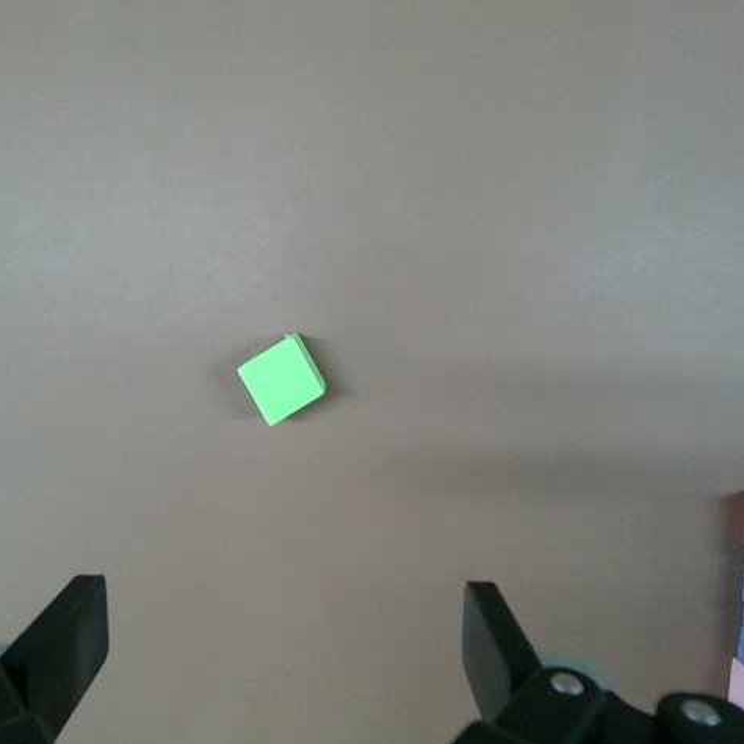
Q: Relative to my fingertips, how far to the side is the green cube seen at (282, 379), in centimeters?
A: Left 2.8 cm.
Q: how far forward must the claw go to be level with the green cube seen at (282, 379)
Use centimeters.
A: About 39.0 cm.
